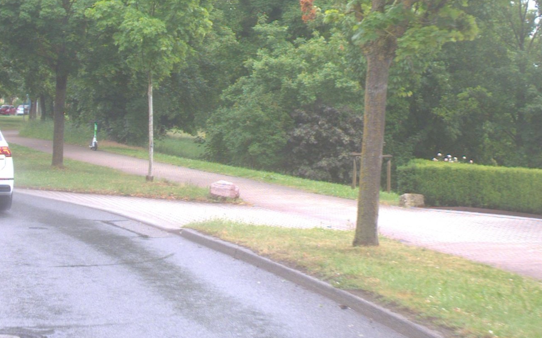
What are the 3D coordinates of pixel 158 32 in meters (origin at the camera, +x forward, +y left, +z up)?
(30.53, 2.41, 2.90)

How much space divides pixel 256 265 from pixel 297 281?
1.47m

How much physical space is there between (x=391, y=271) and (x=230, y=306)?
6.53 feet

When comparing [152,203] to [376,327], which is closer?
[376,327]

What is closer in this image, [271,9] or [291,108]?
[291,108]

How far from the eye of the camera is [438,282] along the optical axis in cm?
1238

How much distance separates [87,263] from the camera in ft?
49.9

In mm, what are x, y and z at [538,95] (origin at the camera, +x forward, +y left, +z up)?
(65293, -12075, 3308)

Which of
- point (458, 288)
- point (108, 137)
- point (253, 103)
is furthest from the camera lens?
point (108, 137)

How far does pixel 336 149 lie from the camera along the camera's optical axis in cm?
5287

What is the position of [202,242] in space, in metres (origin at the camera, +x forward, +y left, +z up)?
(17.73, 0.84, -0.91)

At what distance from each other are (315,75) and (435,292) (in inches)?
1635

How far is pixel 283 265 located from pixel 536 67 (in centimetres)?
5299

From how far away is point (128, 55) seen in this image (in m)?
35.1

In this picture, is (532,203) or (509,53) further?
(509,53)

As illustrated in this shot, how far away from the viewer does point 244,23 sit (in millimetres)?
60769

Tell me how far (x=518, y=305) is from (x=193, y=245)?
6.64 meters

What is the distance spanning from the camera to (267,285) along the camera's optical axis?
13168 mm

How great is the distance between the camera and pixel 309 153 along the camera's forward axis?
174 ft

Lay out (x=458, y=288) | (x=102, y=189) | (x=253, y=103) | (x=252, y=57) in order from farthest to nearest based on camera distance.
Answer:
(x=252, y=57) > (x=253, y=103) > (x=102, y=189) > (x=458, y=288)

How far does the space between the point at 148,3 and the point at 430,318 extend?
22.8 m

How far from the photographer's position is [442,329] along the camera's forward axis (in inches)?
391

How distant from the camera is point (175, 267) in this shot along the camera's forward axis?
1473cm
